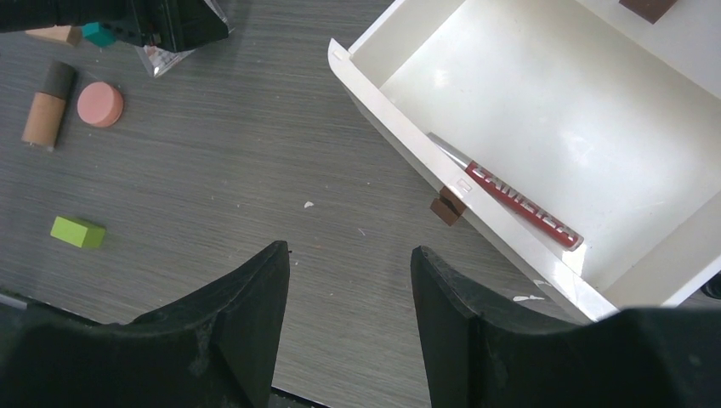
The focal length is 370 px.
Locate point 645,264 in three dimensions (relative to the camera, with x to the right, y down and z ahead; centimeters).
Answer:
(18.7, 3.6, 23.5)

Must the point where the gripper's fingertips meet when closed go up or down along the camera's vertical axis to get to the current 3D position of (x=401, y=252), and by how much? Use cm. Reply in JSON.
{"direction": "down", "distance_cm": 2.6}

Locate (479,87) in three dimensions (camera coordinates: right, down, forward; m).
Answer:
(0.096, -0.094, 0.285)

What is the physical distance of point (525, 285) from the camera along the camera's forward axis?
0.337 metres

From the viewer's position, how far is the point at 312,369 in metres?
0.368

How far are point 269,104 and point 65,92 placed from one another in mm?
287

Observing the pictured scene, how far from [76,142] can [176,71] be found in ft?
0.537

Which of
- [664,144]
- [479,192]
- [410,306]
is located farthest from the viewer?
[410,306]

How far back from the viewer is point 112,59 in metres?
0.478

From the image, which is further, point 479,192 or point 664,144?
point 664,144

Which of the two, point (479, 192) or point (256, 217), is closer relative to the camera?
point (479, 192)

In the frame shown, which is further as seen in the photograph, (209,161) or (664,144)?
(209,161)

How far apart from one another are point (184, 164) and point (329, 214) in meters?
0.191

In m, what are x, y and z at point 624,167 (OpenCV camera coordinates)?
(0.187, -0.028, 0.254)

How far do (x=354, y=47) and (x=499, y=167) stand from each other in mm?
137

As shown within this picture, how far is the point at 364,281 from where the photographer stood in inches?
14.53

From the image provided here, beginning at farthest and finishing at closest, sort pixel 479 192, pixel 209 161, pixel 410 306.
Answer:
pixel 209 161 → pixel 410 306 → pixel 479 192

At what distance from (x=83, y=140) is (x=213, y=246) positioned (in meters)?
0.241

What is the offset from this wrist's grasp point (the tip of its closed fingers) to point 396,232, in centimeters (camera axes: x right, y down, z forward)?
(4.4, 0.6, 22.0)

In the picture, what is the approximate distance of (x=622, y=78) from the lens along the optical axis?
0.846ft

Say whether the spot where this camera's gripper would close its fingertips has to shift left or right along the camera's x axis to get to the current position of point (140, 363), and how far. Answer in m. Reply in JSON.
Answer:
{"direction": "left", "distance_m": 0.026}

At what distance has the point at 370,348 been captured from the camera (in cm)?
35.9

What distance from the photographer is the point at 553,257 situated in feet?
0.656

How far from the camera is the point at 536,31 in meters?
0.277

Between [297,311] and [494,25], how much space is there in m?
0.316

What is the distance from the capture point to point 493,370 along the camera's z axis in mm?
62

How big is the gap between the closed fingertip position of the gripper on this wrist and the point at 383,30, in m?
0.171
